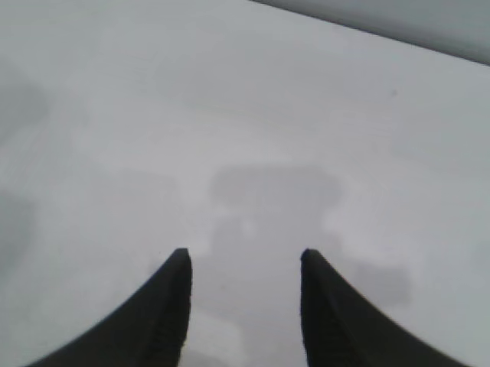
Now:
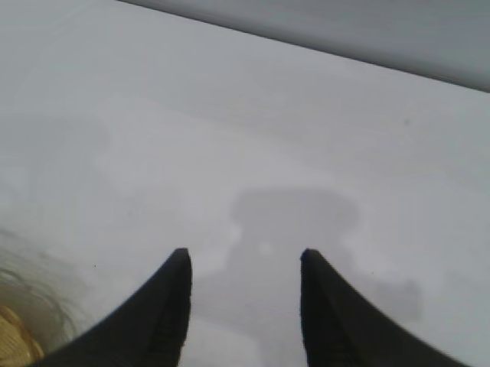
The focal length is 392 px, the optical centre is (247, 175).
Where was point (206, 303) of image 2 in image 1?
hidden
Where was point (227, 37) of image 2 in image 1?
out of view
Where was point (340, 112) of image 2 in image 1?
[327, 84]
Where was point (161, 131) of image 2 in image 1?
[132, 101]
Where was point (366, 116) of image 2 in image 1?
[354, 88]
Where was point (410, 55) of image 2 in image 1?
[403, 23]
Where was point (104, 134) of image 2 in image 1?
[69, 105]
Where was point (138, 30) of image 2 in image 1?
out of view
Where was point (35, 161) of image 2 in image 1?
out of view
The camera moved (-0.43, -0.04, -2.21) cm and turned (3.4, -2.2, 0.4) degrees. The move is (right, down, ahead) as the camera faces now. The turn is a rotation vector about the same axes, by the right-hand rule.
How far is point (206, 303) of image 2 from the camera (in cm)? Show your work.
In image 1: hidden, so can't triangulate
Estimated depth ≈ 29.0 cm
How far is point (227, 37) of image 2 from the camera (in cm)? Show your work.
In image 1: out of view, so can't triangulate
Estimated depth ≈ 35.2 cm
